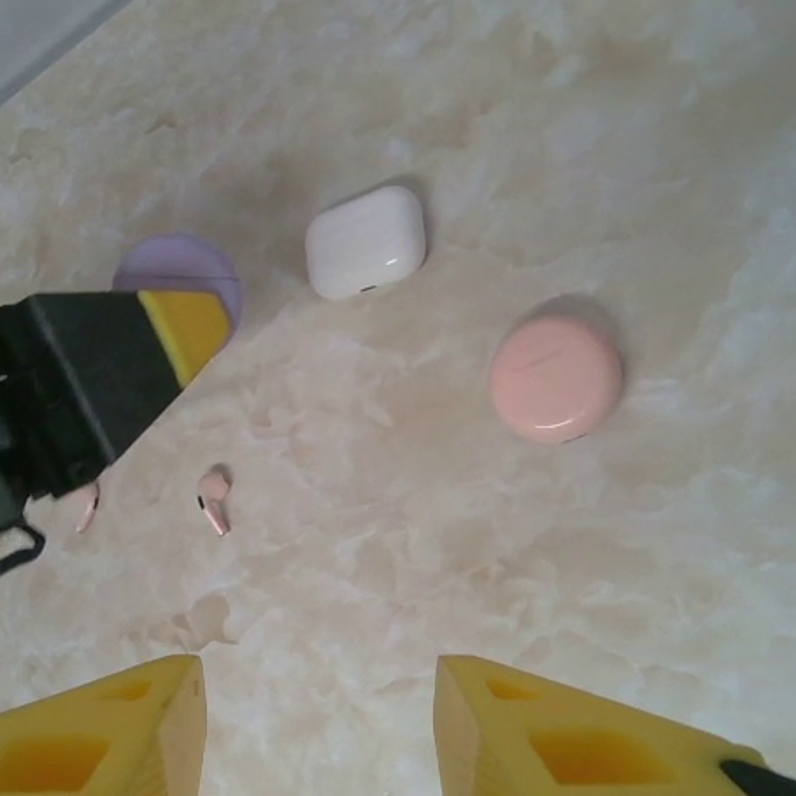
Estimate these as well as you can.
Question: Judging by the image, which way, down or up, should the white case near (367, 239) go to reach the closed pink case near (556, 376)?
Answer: down

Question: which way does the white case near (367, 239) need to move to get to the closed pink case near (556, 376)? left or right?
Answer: right

